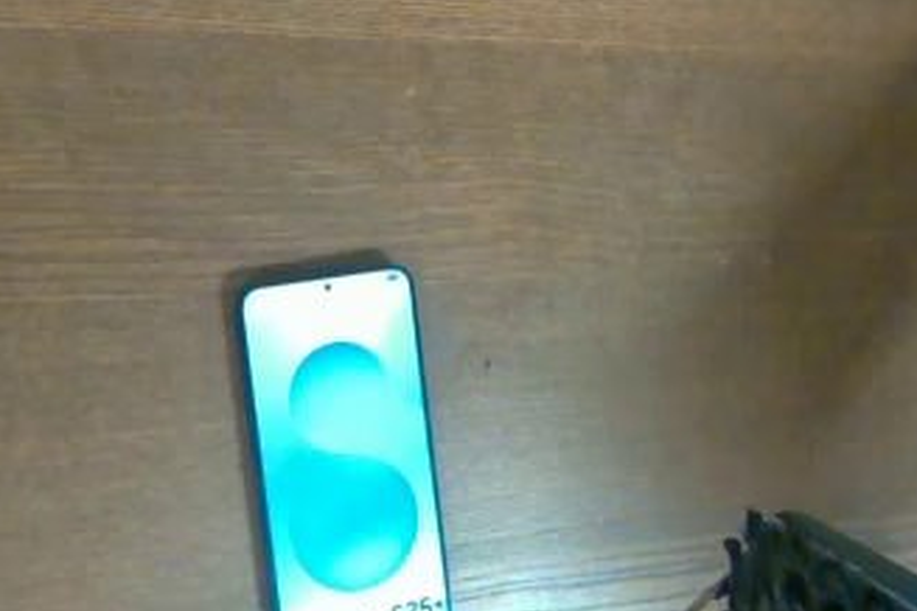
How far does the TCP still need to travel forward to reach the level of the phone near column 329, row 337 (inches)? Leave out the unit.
10

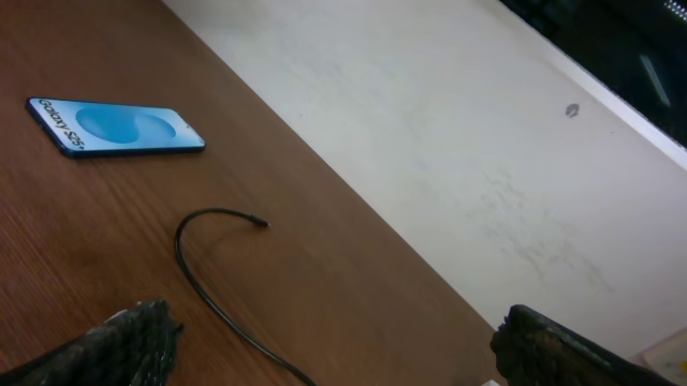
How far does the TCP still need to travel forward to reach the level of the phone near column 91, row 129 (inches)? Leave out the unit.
10

